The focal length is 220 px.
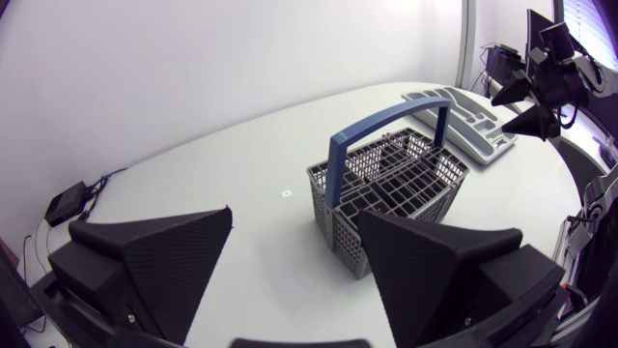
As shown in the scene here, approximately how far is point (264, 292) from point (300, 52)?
27.51 inches

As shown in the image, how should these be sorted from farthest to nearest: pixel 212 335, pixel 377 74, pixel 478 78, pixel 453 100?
pixel 478 78
pixel 377 74
pixel 453 100
pixel 212 335

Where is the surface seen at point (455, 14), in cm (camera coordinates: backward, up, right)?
(-85.0, 86.2, 93.4)

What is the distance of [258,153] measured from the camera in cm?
57.0

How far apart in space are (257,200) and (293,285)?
0.20 m

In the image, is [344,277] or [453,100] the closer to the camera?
[344,277]

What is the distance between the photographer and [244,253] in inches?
13.40

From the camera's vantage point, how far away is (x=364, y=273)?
0.27 meters

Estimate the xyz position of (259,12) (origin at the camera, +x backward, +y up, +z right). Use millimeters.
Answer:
(-558, 447, -125)

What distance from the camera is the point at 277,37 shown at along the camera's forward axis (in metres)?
0.63

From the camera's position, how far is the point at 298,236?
1.181ft

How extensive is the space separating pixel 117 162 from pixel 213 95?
1.447 ft

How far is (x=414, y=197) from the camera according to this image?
244 millimetres

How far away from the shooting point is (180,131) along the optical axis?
655 millimetres

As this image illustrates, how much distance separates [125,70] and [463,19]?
4.331 feet

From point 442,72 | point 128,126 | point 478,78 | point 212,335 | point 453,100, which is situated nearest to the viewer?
point 212,335

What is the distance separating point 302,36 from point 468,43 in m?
0.77

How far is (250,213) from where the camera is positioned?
1.352 ft

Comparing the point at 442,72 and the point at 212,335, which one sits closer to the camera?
the point at 212,335

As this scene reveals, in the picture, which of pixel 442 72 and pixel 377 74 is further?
pixel 442 72

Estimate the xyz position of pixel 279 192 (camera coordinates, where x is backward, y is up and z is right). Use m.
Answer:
(-0.448, -0.073, -0.042)

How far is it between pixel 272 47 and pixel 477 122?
0.69 metres

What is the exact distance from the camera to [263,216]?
40.5 centimetres
